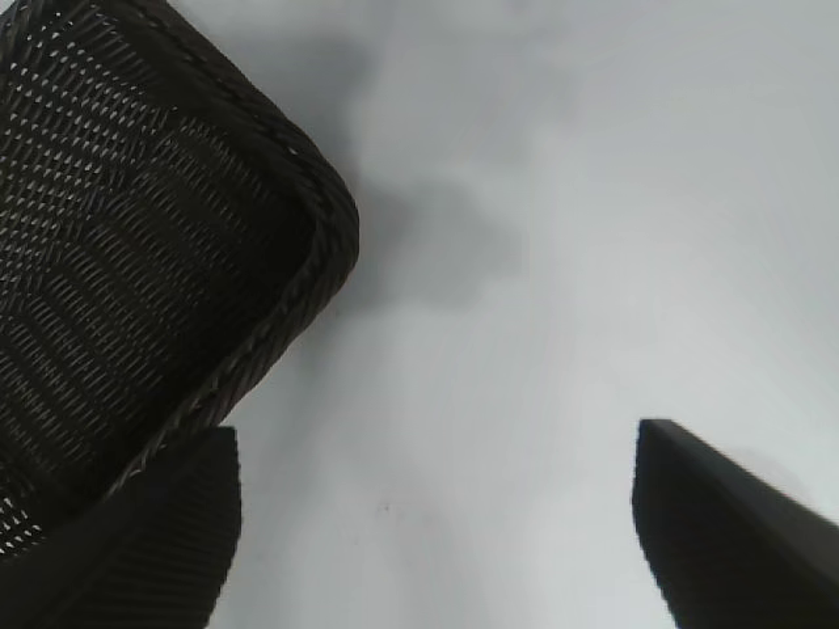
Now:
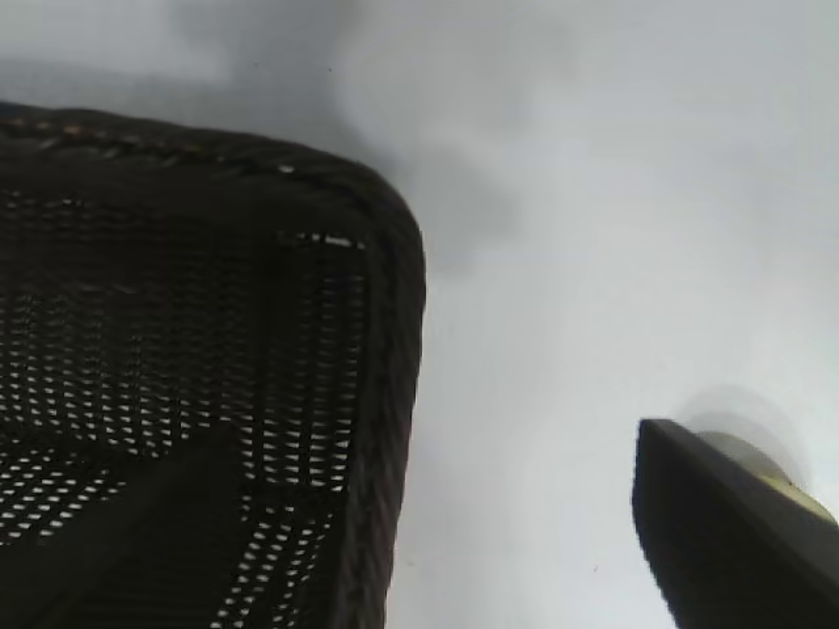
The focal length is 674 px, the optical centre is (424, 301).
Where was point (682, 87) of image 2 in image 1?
[689, 150]
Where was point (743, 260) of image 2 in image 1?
[757, 318]
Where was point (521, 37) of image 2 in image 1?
[531, 104]
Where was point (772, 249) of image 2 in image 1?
[785, 308]
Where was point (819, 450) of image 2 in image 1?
out of view
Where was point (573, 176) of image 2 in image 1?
[584, 236]
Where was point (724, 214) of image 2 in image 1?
[735, 273]
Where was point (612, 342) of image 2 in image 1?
[628, 401]
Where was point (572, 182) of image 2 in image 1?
[583, 242]
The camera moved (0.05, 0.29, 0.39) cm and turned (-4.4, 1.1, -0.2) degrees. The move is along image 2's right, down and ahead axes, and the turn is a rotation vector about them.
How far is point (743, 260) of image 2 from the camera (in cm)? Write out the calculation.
In image 1: (757, 318)
Lens distortion: small
Corrected for the turn = (757, 318) rotated by (4.4, -1.1, 0.2) degrees = (741, 267)
Shift in y = 267 - 260 = 7 px, too small to triangulate
Depth by eye: about 29.3 cm
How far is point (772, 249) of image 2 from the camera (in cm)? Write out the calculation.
In image 1: (785, 308)
Lens distortion: small
Corrected for the turn = (785, 308) rotated by (4.4, -1.1, 0.2) degrees = (769, 258)
Shift in y = 258 - 249 = 9 px, too small to triangulate
Depth by eye: about 29.0 cm
